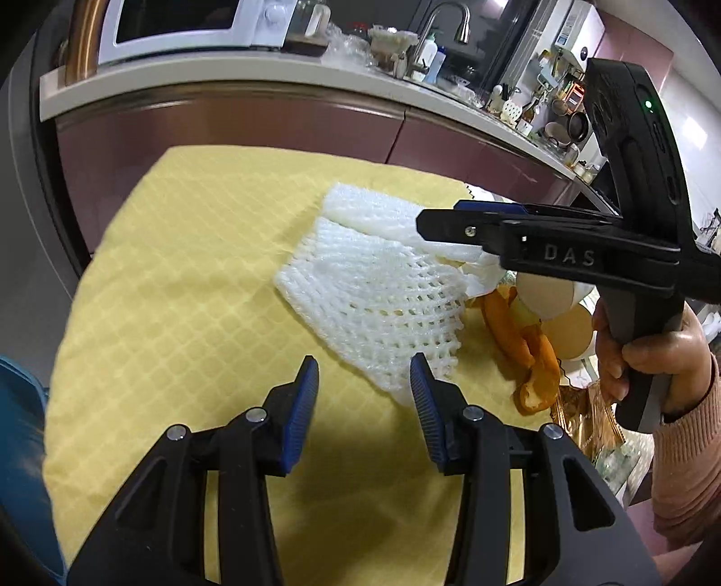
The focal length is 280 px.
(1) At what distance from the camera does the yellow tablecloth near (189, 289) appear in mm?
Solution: about 132 millimeters
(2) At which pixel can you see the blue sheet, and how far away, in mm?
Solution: I can't see the blue sheet here.
